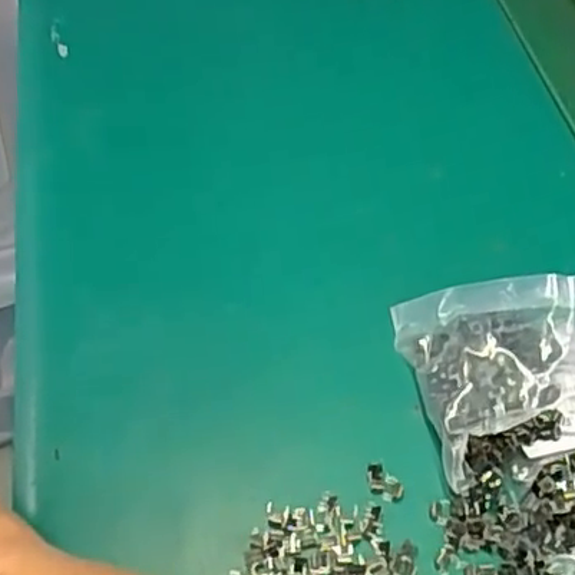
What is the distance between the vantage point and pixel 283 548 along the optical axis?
31.8cm

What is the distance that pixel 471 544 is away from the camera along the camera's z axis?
31.7 centimetres

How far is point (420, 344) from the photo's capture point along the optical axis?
36.0 cm

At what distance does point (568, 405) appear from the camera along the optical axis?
32.9 cm

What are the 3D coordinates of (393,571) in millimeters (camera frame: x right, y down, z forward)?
(41, 106, 314)

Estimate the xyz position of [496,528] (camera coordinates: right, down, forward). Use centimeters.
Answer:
(8.3, 9.3, 31.7)

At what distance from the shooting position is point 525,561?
310 mm

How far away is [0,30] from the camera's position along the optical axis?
112.7 centimetres

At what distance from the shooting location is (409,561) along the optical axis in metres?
0.316

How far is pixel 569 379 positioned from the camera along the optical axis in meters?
0.332

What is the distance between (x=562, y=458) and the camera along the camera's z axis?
31.9 centimetres
